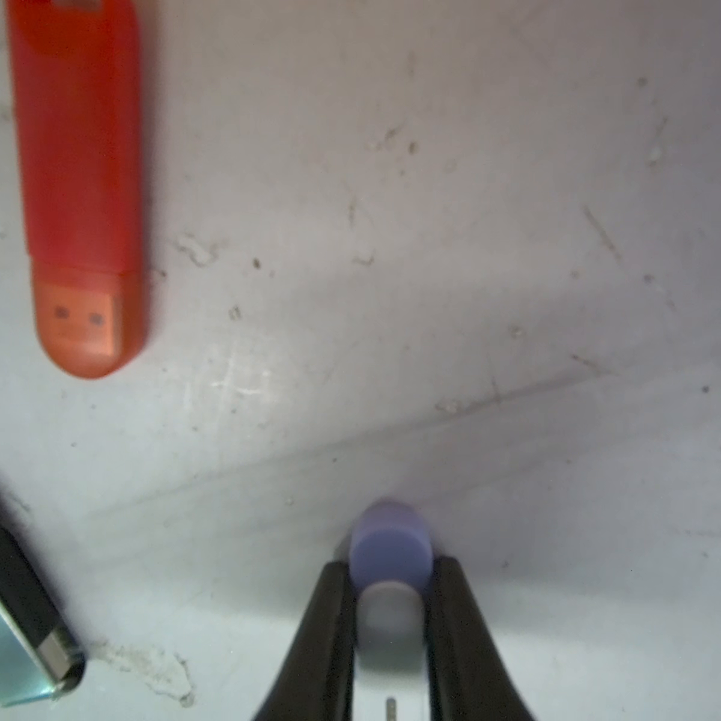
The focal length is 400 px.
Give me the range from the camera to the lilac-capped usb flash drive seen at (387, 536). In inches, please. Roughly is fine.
Around 3 in.
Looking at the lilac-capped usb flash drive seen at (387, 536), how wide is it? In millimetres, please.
18 mm or so.
